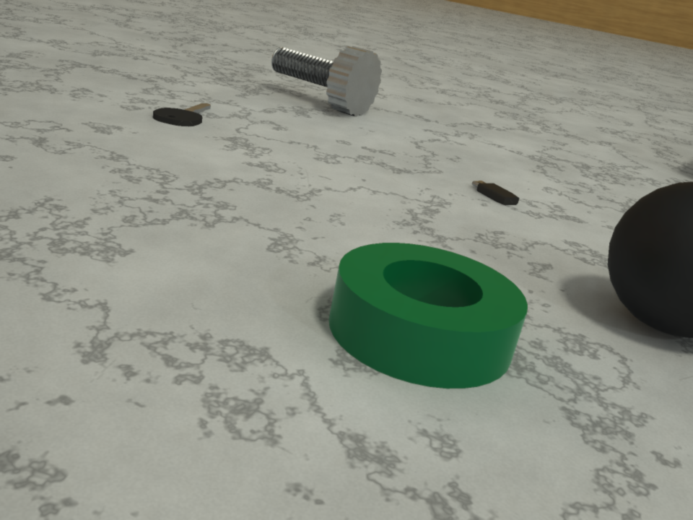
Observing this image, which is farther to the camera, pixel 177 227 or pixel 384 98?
pixel 384 98

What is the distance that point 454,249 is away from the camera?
0.298m

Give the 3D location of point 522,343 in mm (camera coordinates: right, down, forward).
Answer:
(59, 28, 230)

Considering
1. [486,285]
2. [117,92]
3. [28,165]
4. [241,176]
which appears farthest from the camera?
[117,92]

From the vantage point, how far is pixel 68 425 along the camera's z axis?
0.512ft

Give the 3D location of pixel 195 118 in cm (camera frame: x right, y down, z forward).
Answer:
(-9.0, -8.5, 41.2)

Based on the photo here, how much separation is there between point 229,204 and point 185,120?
0.409 ft

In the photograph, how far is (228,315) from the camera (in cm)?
21.3

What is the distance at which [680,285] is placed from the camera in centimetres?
22.9

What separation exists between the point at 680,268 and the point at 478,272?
66mm

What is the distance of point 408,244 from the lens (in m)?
0.242

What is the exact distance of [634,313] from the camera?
25.1 centimetres

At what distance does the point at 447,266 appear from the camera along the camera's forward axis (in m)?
0.230

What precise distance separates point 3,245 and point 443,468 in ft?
0.528

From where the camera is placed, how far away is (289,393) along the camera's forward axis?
0.182m

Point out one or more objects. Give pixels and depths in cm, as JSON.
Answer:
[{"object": "bolt", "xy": [339, 76], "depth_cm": 48.6}]

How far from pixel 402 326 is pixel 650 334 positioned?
4.59 inches

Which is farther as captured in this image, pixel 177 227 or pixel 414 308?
pixel 177 227
